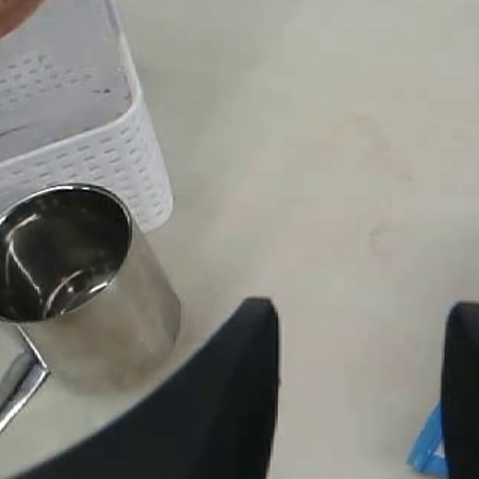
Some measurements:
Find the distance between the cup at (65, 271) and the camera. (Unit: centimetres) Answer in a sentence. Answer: Relative to the camera, the cup at (65, 271) sits at a depth of 35 centimetres.
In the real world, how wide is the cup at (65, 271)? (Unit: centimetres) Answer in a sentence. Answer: To fit around the cup at (65, 271), the fingers should spread 6 centimetres.
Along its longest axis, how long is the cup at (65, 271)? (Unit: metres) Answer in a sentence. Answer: The true length of the cup at (65, 271), not its pixel size, is 0.10 metres.
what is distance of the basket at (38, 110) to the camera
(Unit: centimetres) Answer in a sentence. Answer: In this image, the depth of the basket at (38, 110) is roughly 46 centimetres.
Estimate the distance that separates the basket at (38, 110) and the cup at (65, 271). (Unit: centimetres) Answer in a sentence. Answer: A straight line from the basket at (38, 110) to the cup at (65, 271) would be 15 centimetres long.
